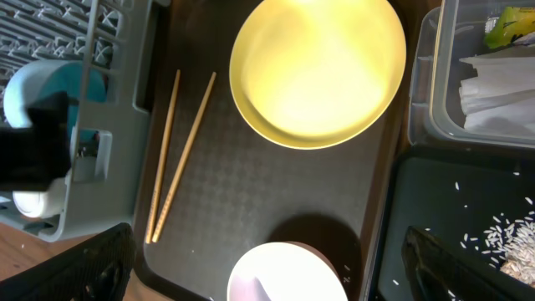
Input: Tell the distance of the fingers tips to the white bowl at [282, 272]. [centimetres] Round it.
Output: 23 cm
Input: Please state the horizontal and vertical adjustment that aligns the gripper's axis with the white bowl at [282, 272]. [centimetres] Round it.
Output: Right: 2 cm, then down: 18 cm
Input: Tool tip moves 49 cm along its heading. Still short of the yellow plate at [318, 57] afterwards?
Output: No
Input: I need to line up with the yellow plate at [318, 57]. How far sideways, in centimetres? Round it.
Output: Right: 6 cm
